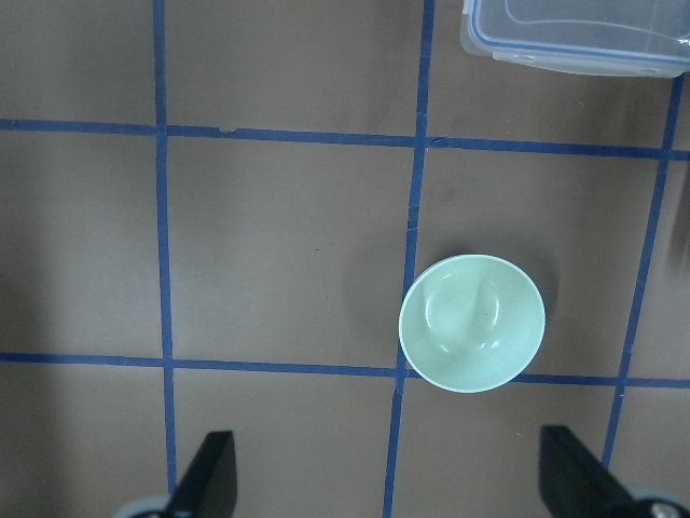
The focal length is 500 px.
**Question:** What is the Euclidean distance between the spot at pixel <479, 474> and the spot at pixel <395, 341>? Answer in meters.
**Answer:** 0.187

**Question:** Not the pixel distance, the real one: how far is the spot at pixel <10, 488> from the spot at pixel <529, 18>? Answer in meters.
**Answer:** 0.711

**Question:** camera to the spot at pixel <479, 474> distance pls
Answer in meters.
**Answer:** 0.564

**Question:** distance the spot at pixel <97, 330> and the spot at pixel <522, 297>
Answer in meters.
**Answer:** 0.430

**Question:** Tell me: the spot at pixel <479, 57> or the spot at pixel <529, 18>, which is nearer the camera?
**Answer:** spot at pixel <529, 18>

